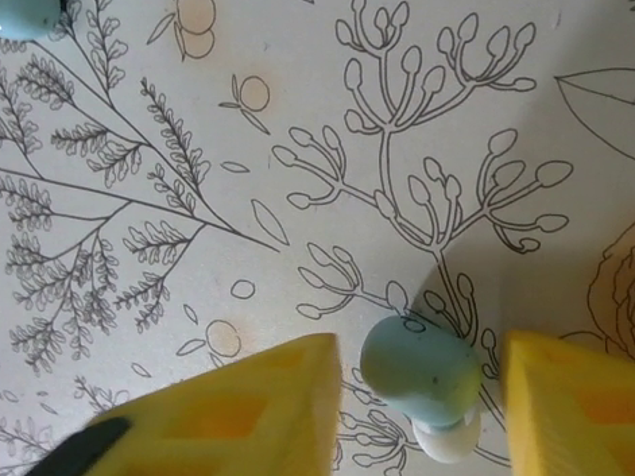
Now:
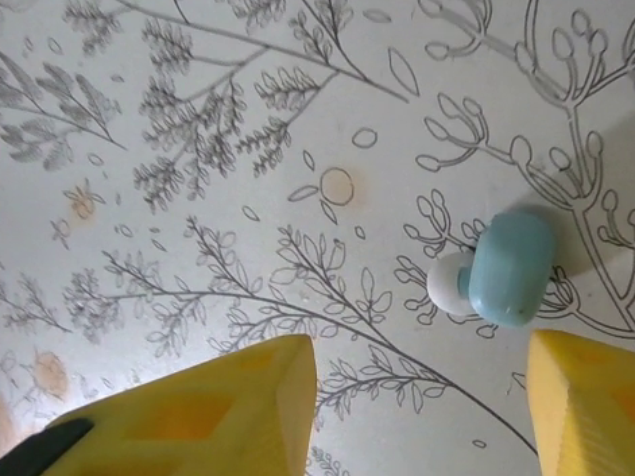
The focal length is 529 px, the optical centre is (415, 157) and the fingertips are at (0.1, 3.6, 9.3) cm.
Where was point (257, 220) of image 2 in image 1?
[149, 376]
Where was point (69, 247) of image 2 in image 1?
out of view
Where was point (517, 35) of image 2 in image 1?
[374, 182]
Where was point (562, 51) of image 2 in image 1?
[420, 197]
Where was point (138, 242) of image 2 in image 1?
[25, 406]
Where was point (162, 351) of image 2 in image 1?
out of view
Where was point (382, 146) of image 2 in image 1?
[261, 296]
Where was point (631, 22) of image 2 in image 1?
[480, 166]
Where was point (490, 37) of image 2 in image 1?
[348, 185]
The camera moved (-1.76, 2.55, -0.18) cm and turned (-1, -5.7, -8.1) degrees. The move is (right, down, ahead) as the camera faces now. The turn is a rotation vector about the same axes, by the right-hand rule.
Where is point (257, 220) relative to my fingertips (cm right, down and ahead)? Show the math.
Match in image 1: (149, 376)
Lens distortion: small
Corrected for the turn = (149, 376) rotated by (1, 5.7, 8.1) degrees = (188, 322)
Parallax in y = 322 − 220 = 102 px
Pixels from centre = 322 − 157 = 165 px
Depth = (focal length × move down − pixels from centre × move ahead) ÷ parallax = (529 × 2.55 − 165 × (-0.18)) ÷ 102 = (1348.95 − (-29.7)) ÷ 102 = 1378.65 ÷ 102 = 13.5 cm
Right of the camera = (x − centre x) × depth ÷ focal length = (257 − 415) × 13.5 ÷ 529 = -4.0 cm
Down from the camera = (y − centre y) × depth ÷ focal length = (220 − 157) × 13.5 ÷ 529 = 1.6 cm
Offset = (right, down, depth) − fingertips = (-4.0, 1.6, 13.5) − (0.1, 3.6, 9.3) = (-4.1, -2.0, 4.2) cm
Between the fingers? no
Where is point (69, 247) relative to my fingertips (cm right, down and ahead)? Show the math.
Match in image 1: out of view, so can't triangulate
Depth by eye ≈ 16.9 cm
Right of the camera = (x − centre x) × depth ÷ focal length = (69 − 415) × 16.9 ÷ 529 = -11.1 cm
Down from the camera = (y − centre y) × depth ÷ focal length = (247 − 157) × 16.9 ÷ 529 = 2.9 cm
Offset = (right, down, depth) − fingertips = (-11.1, 2.9, 16.9) − (0.1, 3.6, 9.3) = (-11.2, -0.7, 7.6) cm
Between the fingers? no
